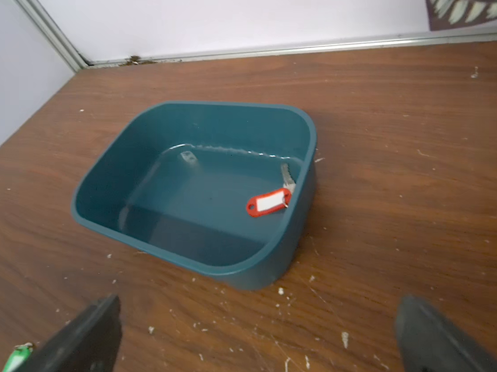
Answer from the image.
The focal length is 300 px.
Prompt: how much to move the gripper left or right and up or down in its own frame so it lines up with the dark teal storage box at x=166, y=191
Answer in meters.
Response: Left by 0.10 meters and down by 0.13 meters

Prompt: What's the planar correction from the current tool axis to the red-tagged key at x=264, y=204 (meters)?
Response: Right by 0.02 meters and down by 0.10 meters

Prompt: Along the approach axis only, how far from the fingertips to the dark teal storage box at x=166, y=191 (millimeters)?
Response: 248 millimeters

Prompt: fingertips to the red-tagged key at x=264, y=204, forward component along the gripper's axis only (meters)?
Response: 0.19 meters

